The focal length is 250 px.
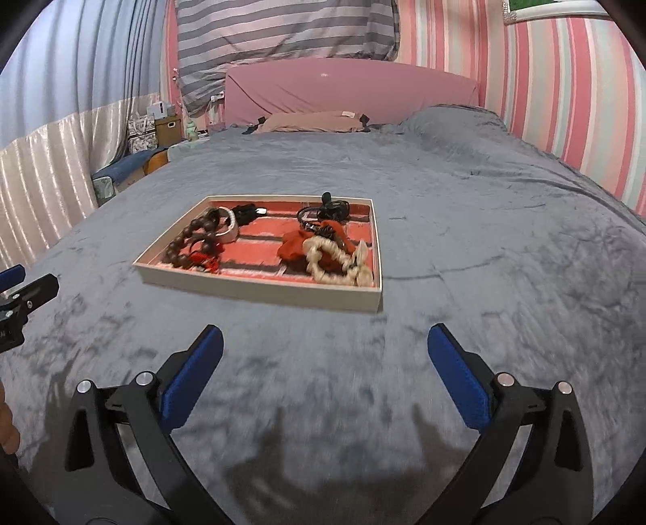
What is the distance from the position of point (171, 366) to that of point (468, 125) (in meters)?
1.622

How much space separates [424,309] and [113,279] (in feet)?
1.492

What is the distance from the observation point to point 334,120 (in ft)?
4.881

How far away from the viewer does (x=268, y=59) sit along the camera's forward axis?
4.750ft

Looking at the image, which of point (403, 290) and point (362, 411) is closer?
point (362, 411)

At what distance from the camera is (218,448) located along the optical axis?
0.140 m

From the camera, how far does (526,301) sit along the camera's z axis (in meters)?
0.251

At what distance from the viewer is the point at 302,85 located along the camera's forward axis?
1.518 m

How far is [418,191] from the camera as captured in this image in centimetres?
57.3

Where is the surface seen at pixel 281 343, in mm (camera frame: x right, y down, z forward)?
(-40, 84, 232)

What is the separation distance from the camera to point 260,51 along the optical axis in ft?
4.548

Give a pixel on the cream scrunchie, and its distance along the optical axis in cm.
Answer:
(337, 259), 29.9 cm

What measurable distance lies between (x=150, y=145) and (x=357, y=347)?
7.314ft

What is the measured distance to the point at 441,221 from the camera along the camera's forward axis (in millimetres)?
444

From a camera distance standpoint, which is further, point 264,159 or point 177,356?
point 264,159

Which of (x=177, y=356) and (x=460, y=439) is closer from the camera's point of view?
(x=177, y=356)

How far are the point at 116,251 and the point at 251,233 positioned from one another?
28.4cm

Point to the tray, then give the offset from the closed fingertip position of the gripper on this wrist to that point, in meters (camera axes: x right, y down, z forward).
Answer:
(259, 287), offset (-0.069, -0.004, 0.130)

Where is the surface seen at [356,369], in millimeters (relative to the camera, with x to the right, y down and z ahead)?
(30, 102, 210)
